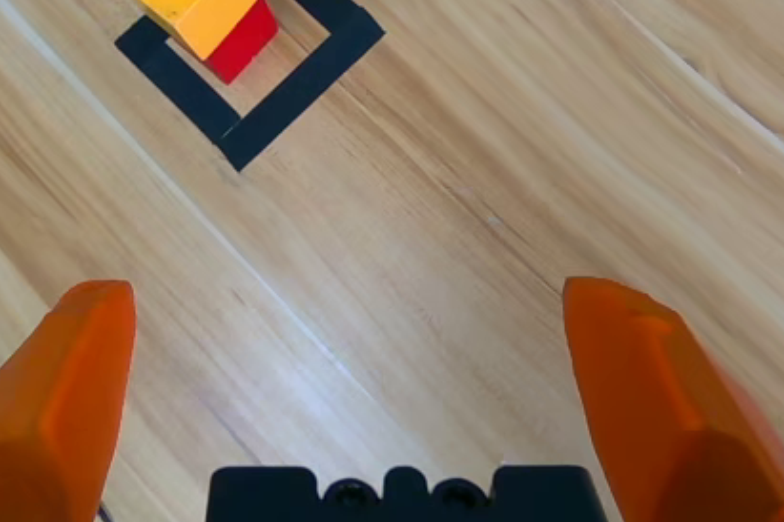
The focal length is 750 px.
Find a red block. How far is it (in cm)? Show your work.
Location: (254, 29)
Edge pixels: (218, 76), (270, 9)
Apparent span = √((270 - 218)² + (76 - 9)²) = 85 px
True span ≈ 4.1 cm
Depth = focal length · true span / apparent span = 750 · 4.1 / 85 = 36.2 cm
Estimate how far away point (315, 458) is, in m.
0.356
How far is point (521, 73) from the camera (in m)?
0.363
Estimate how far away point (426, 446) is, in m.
0.349
